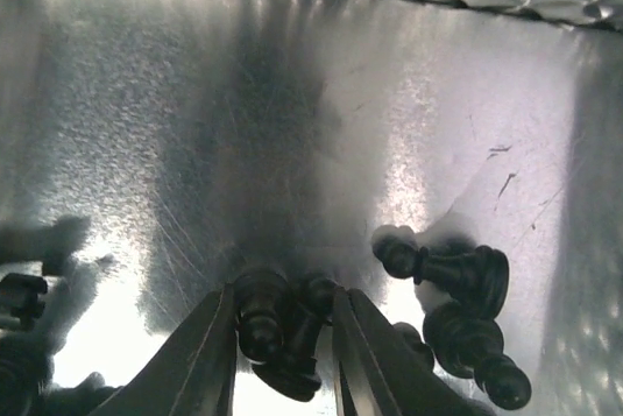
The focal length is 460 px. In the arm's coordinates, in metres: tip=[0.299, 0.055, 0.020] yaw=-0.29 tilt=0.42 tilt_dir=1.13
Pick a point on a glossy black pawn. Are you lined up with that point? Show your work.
Glossy black pawn: at (466, 344)
Where the gripper would land: (284, 315)
Gap right in the picture ≈ 0.040 m
Gap up in the picture ≈ -0.008 m
Picture right, in the arm's axes = (cos(yaw), sin(yaw)) = (cos(-0.29), sin(-0.29)) = (0.958, -0.286)
Picture up, in the arm's axes = (-sin(yaw), cos(yaw)) = (0.286, 0.958)
Move = gap right * picture right + gap up * picture up = 0.040 * (0.958, -0.286) + (-0.008) * (0.286, 0.958) = (0.036, -0.019) m
Goal = tip + move = (0.299, 0.055) + (0.036, -0.019) = (0.335, 0.036) m
Length of the move = sqrt(0.036^2 + (-0.019)^2) = 0.041 m
Lined up (within 0.02 m)? 0.041 >= 0.02, so no
